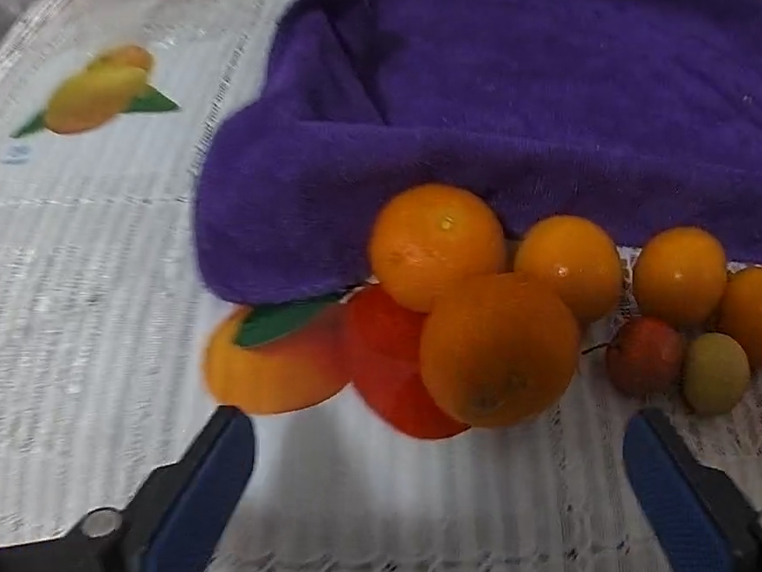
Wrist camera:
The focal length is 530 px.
the large orange seen at (498, 351), width
(Unit: mm) Digits only.
40
How distant is the purple towel seen at (532, 74) from the large orange seen at (498, 351) (mm)? Digits only.
159
Estimate the distance between the camera and the purple towel seen at (532, 74). (Unit: mm) Digits only.
234
depth from camera for the large orange seen at (498, 351)
(Unit: mm) Digits only.
123
